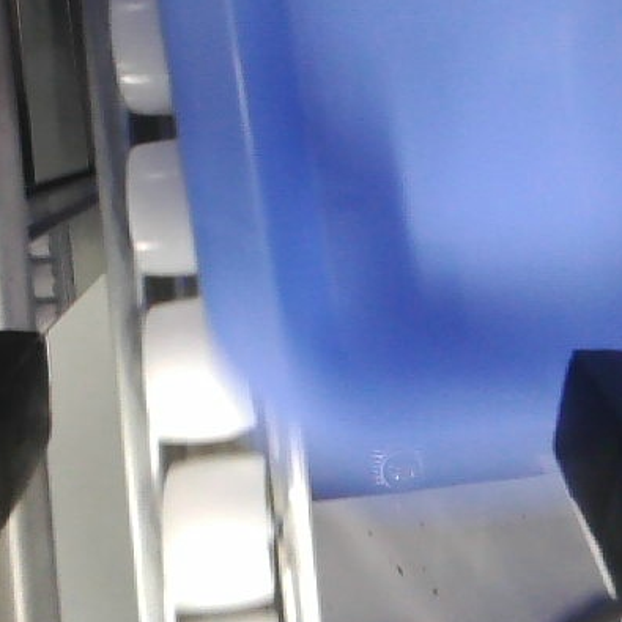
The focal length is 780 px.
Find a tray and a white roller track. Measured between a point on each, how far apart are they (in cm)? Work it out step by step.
Tray: pixel (470, 136), depth ≈ 21.7 cm
White roller track: pixel (194, 386), depth ≈ 20.6 cm
Offset in the image plane ≈ 10.1 cm
Depth offset = 21.7 - 20.6 = 1.1 cm
Total distance = √(offset in the image plane² + depth offset²) = √(10.1² + 1.1²) = 10.2 cm
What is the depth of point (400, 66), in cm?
21.8
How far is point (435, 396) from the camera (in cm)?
17.9
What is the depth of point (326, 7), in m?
0.220
